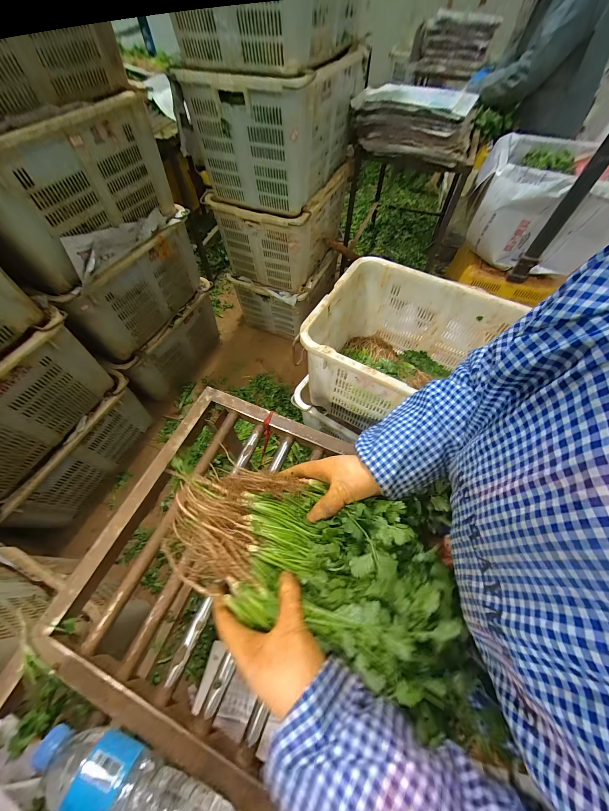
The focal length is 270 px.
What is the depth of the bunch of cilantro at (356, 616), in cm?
33.8
